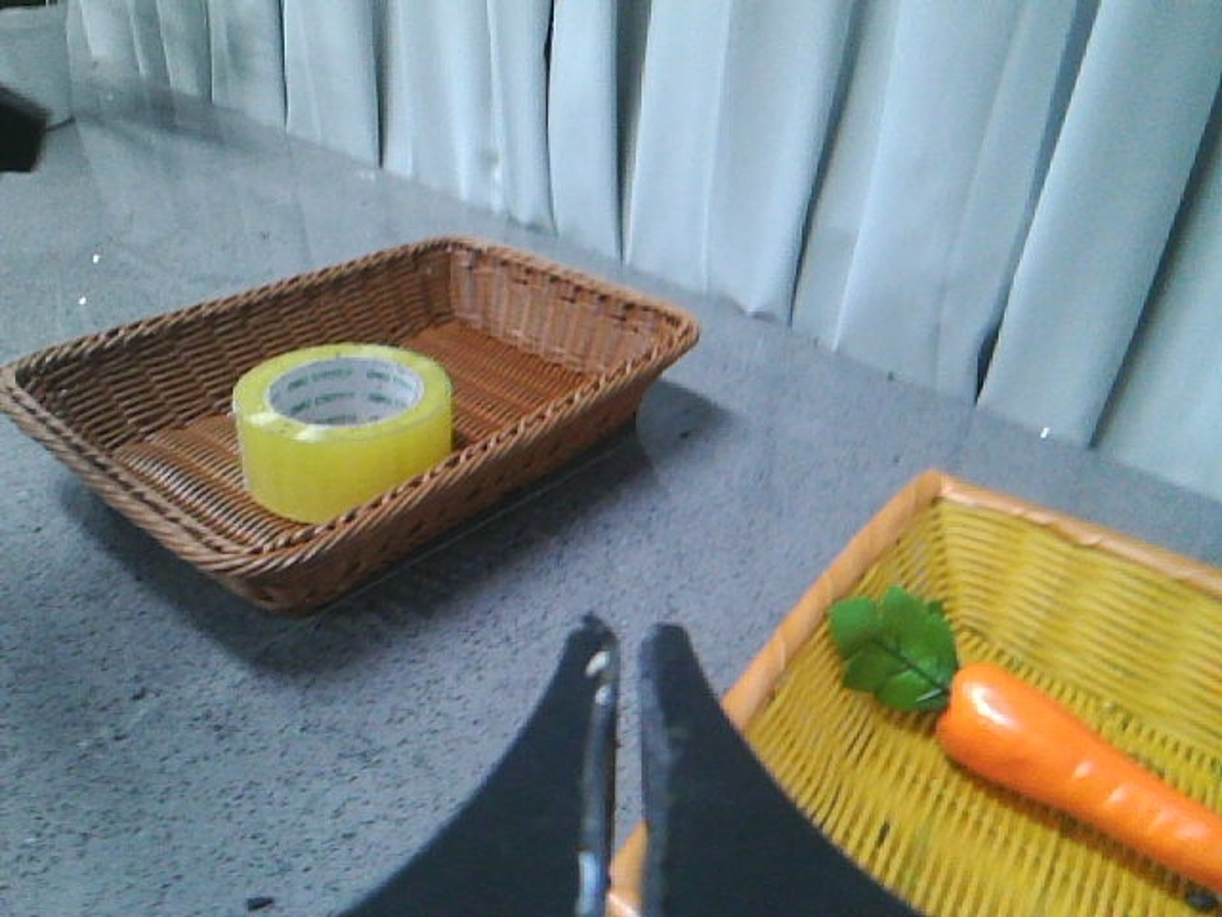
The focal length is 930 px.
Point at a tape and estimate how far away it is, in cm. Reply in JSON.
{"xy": [316, 405], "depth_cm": 52.4}
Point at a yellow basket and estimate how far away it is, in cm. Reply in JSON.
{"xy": [1104, 619], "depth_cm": 42.0}
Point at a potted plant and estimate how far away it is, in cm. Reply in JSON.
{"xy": [35, 71], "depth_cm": 103.7}
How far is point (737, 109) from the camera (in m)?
0.704
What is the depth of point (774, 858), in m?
0.067
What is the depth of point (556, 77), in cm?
80.8
